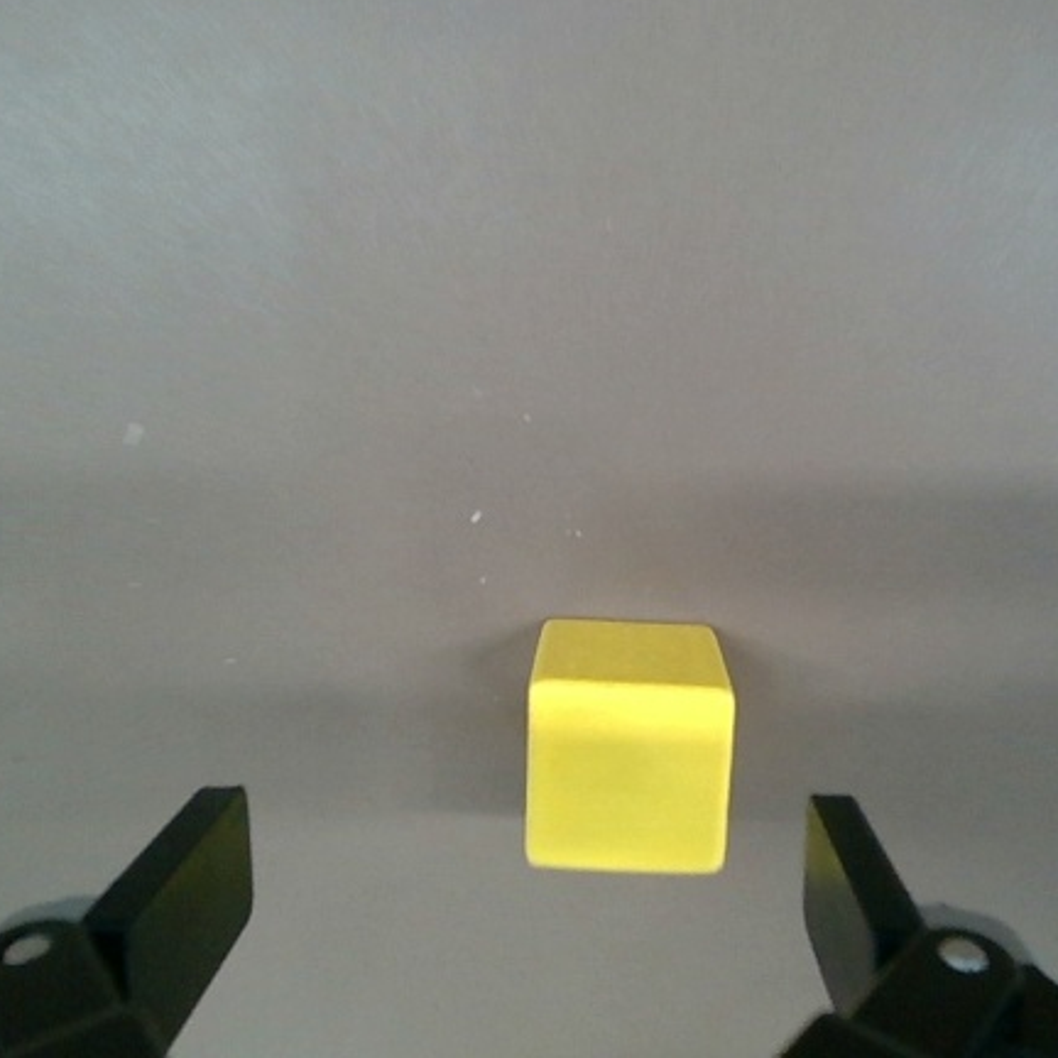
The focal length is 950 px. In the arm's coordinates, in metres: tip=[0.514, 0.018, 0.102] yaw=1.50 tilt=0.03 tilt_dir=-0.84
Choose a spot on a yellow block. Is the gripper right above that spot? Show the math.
Yellow block: pixel (628, 696)
Spot straight below the gripper: (554, 695)
Error right in the picture ≈ 0.017 m
Error up in the picture ≈ 0.000 m
Picture right, in the arm's axes = (cos(yaw), sin(yaw)) = (cos(1.50), sin(1.50)) = (0.071, 0.997)
Picture up, in the arm's axes = (-sin(yaw), cos(yaw)) = (-0.997, 0.071)
Move = error right × picture right + error up × picture up = 0.017 × (0.071, 0.997) + 0.000 × (-0.997, 0.071) = (0.001, 0.017) m
New position = tip + move = (0.514, 0.018) + (0.001, 0.017) = (0.515, 0.035) m
Length of the move = √(0.001² + 0.017²) = 0.017 m
Lined up (within 0.02 m)? 0.017 < 0.02, so yes
